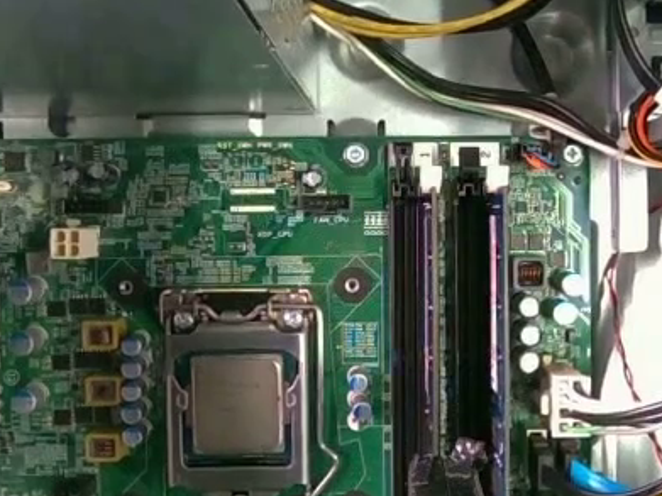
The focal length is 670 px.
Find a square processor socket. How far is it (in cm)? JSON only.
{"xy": [237, 390], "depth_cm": 21.8}
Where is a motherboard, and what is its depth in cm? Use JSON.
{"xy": [180, 349], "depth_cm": 21.8}
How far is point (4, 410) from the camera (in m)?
0.22
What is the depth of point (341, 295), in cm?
22.5
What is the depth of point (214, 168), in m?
0.22
